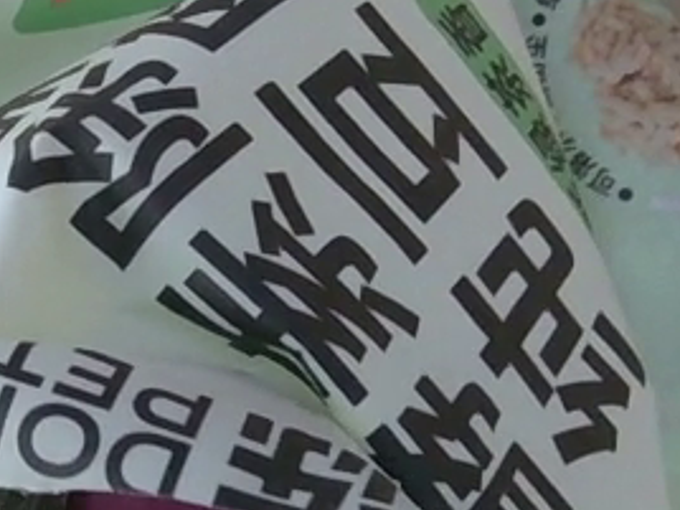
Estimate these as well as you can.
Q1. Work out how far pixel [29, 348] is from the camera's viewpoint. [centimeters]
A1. approx. 10.1 centimeters

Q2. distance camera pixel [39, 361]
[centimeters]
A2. approx. 10.0 centimeters

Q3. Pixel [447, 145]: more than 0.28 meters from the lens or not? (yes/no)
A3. no

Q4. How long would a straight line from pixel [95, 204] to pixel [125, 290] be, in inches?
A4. approx. 0.4 inches

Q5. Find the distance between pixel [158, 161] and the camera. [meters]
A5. approx. 0.115 meters

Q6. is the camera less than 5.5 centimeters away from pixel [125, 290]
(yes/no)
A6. no

